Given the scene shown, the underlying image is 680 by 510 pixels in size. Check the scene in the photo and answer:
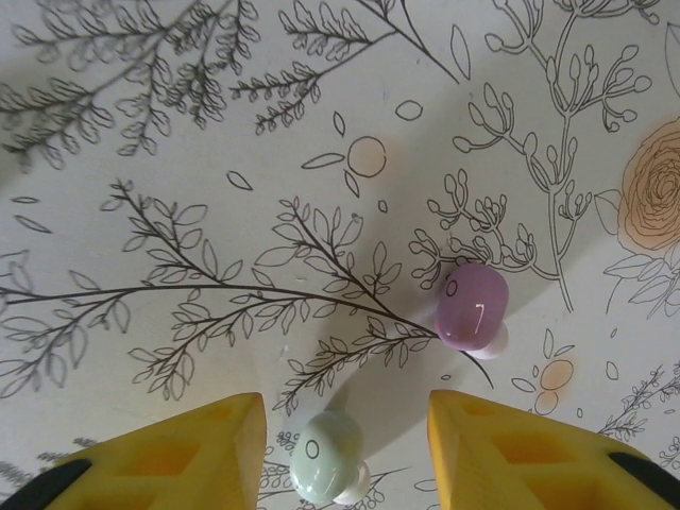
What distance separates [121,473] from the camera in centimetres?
6.2

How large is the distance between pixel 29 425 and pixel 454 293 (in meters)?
0.10

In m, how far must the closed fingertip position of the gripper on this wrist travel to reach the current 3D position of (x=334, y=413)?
0.01

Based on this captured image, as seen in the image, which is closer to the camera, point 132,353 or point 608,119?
point 132,353

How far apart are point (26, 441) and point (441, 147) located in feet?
0.36

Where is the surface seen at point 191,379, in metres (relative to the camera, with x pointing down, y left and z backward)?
(0.028, 0.034, -0.092)

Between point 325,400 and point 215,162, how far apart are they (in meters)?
0.06

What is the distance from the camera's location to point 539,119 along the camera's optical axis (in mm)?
102

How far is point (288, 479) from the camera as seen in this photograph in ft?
0.35

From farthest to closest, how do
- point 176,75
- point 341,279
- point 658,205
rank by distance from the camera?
point 658,205
point 341,279
point 176,75

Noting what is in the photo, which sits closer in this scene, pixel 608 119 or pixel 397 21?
pixel 397 21

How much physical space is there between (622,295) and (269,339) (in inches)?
4.33

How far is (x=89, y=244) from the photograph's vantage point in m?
0.08

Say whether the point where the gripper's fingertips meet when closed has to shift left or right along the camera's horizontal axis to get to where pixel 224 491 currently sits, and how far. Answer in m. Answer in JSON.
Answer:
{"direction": "left", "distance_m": 0.020}

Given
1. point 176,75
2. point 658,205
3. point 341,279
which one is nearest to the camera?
point 176,75

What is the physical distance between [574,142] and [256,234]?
8.5cm

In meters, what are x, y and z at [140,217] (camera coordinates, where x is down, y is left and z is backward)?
(-0.007, 0.039, -0.080)

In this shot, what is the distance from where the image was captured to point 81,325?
0.267 feet

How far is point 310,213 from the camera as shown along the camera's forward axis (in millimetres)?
90

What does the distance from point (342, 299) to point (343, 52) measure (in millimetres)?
53

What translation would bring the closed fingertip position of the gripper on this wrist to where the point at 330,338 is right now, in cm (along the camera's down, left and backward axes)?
(-1.5, 0.4, -0.7)

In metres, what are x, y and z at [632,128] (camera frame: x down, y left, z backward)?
(-0.035, -0.079, -0.112)

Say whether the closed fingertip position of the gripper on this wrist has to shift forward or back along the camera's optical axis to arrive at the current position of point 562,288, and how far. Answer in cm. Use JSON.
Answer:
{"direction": "forward", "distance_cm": 2.7}

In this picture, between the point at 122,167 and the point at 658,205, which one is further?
the point at 658,205

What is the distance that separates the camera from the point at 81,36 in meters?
0.07

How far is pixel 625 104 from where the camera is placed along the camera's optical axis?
0.11 m

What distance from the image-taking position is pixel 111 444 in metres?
0.07
